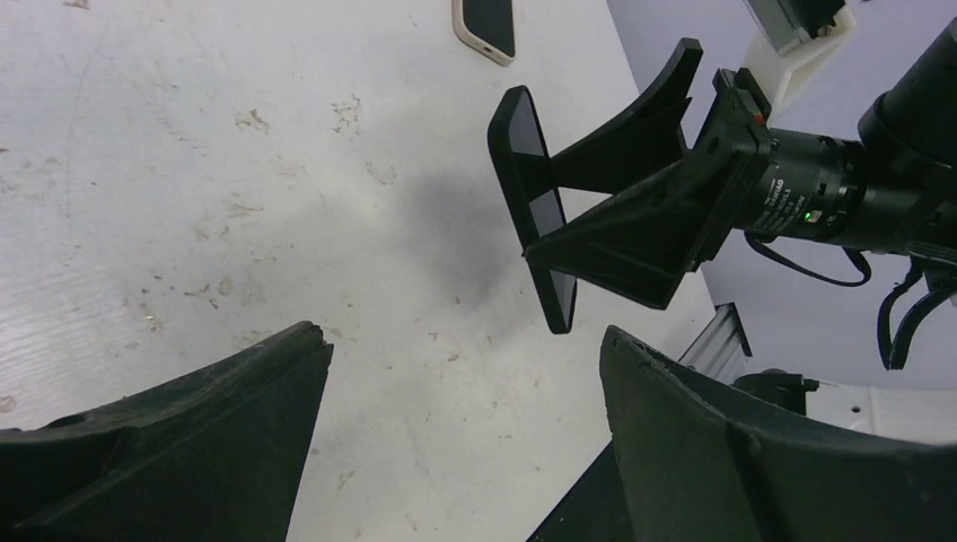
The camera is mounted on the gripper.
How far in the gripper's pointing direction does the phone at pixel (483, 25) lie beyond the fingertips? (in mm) 399 millimetres ahead.
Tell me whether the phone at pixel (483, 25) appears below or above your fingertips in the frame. In the frame, the phone at pixel (483, 25) is above the fingertips.
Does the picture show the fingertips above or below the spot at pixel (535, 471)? The fingertips appear above the spot at pixel (535, 471) in the picture.
